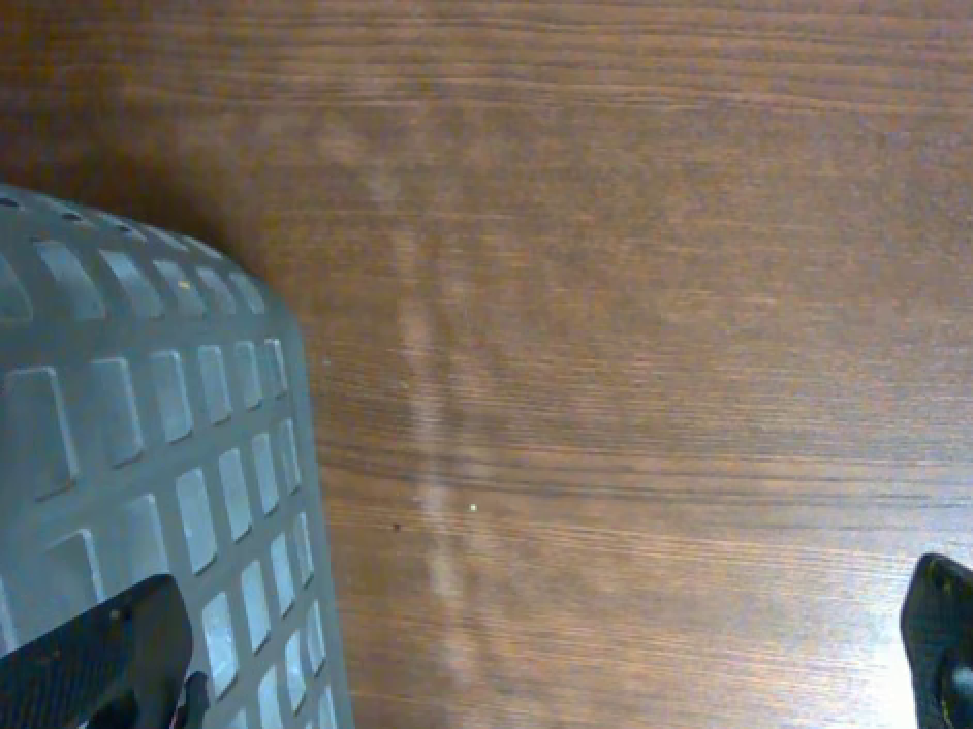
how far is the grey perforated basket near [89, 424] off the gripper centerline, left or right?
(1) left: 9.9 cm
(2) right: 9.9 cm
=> 1
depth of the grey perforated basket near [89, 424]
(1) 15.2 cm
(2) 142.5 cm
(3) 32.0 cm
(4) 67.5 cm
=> 1
